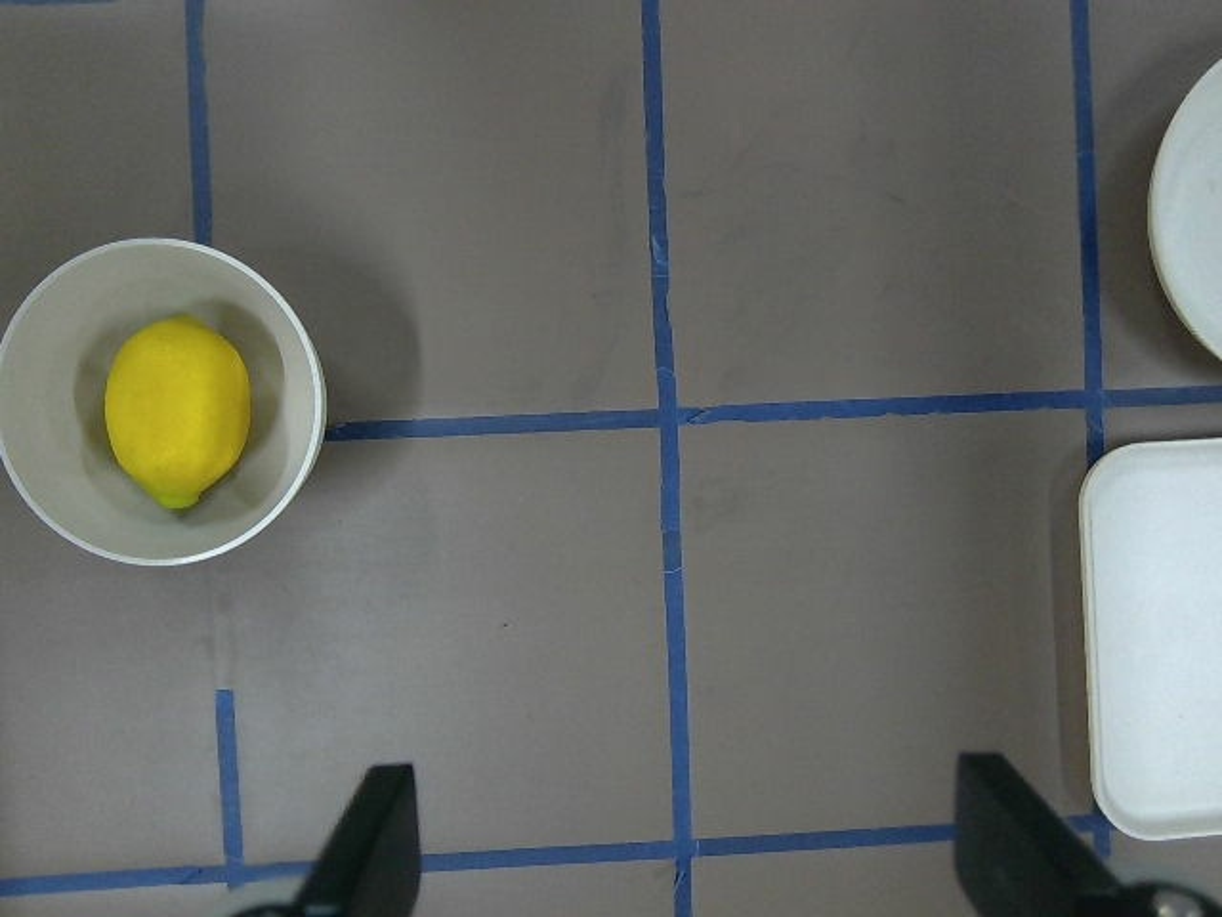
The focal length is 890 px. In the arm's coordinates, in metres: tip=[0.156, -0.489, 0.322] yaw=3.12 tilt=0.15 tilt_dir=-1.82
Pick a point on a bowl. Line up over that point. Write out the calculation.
Bowl: at (65, 335)
Where the gripper would land: (619, 585)
Error right in the image ≈ -0.268 m
Error up in the image ≈ 0.132 m
Image right, in the arm's axes = (cos(yaw), sin(yaw)) = (cos(3.12), sin(3.12)) = (-1.000, 0.022)
Image up, in the arm's axes = (-sin(yaw), cos(yaw)) = (-0.022, -1.000)
Move = error right · image right + error up · image up = -0.268 · (-1.000, 0.022) + 0.132 · (-0.022, -1.000) = (0.265, -0.138) m
Goal = tip + move = (0.156, -0.489) + (0.265, -0.138) = (0.421, -0.627) m
Length of the move = √(0.265² + (-0.138)²) = 0.299 m
Lined up already (within 0.02 m)? 0.299 ≥ 0.02, so no
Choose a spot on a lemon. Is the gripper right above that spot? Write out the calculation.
Lemon: at (176, 383)
Where the gripper would land: (619, 585)
Error right in the image ≈ -0.209 m
Error up in the image ≈ 0.107 m
Image right, in the arm's axes = (cos(yaw), sin(yaw)) = (cos(3.12), sin(3.12)) = (-1.000, 0.022)
Image up, in the arm's axes = (-sin(yaw), cos(yaw)) = (-0.022, -1.000)
Move = error right · image right + error up · image up = -0.209 · (-1.000, 0.022) + 0.107 · (-0.022, -1.000) = (0.207, -0.112) m
Goal = tip + move = (0.156, -0.489) + (0.207, -0.112) = (0.363, -0.601) m
Length of the move = √(0.207² + (-0.112)²) = 0.235 m
Lined up (within 0.02 m)? 0.235 ≥ 0.02, so no
